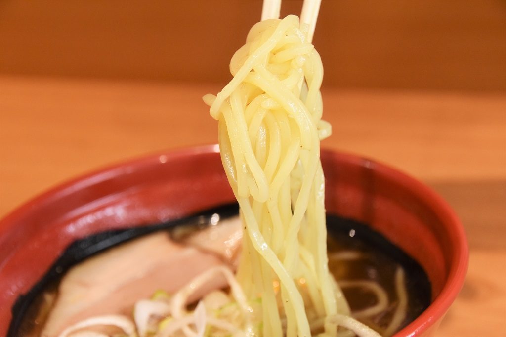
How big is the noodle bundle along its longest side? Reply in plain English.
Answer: 10.7 cm.
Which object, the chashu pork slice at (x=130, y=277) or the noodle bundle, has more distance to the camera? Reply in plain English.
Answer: I think the chashu pork slice.
